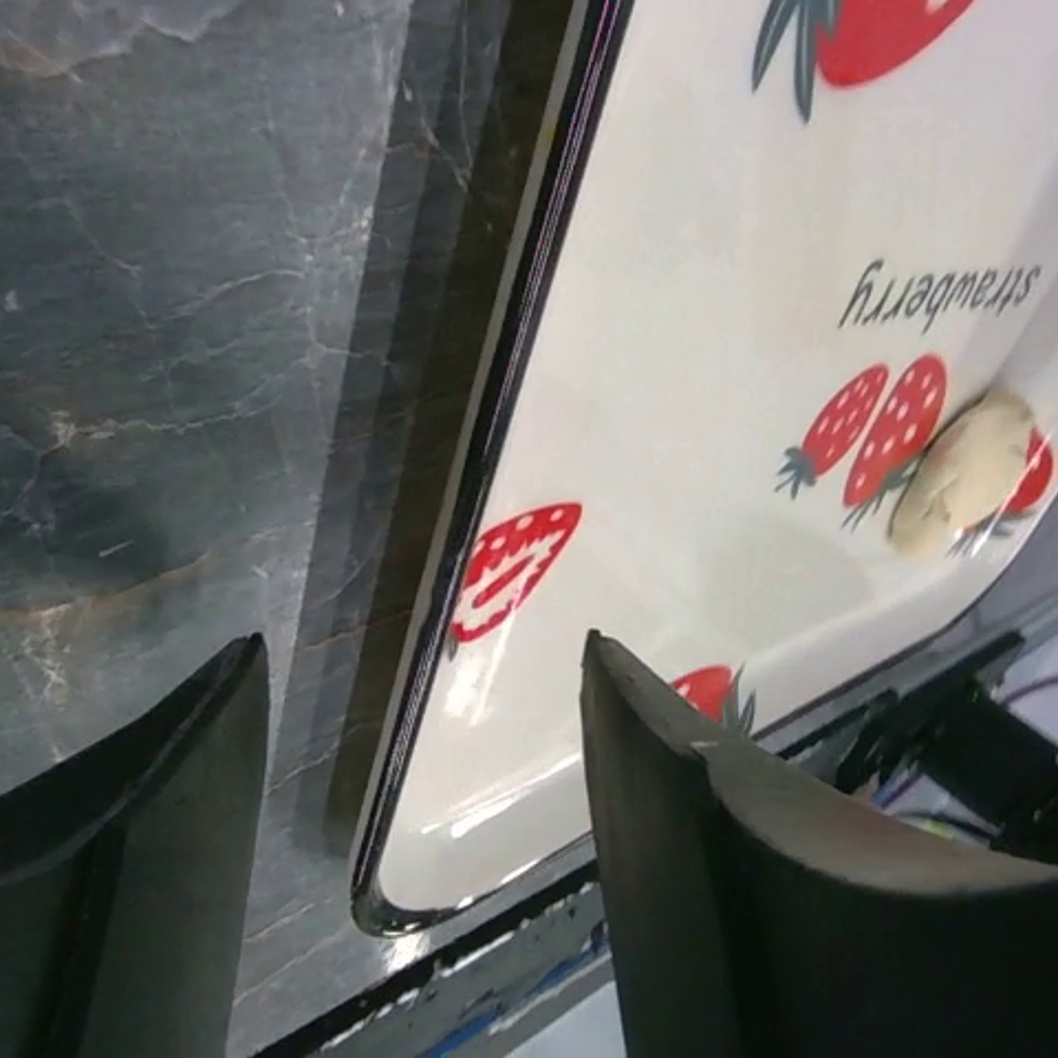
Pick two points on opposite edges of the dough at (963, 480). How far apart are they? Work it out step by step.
Actual size ≈ 6.6 cm
Edges: (904, 555), (1025, 403)
Size in pixels = √((1025 − 904)² + (555 − 403)²) = 194 px
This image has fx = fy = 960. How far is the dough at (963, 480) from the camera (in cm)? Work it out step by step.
Depth = focal length × actual size ÷ size in pixels = 960 × 6.6 ÷ 194 = 32.7 cm
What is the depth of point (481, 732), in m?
0.23
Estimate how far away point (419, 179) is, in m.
0.13
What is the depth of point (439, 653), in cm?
19.2
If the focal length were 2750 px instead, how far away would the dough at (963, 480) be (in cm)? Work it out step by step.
Depth = focal length × actual size ÷ size in pixels = 2750 × 6.6 ÷ 194 = 93.6 cm
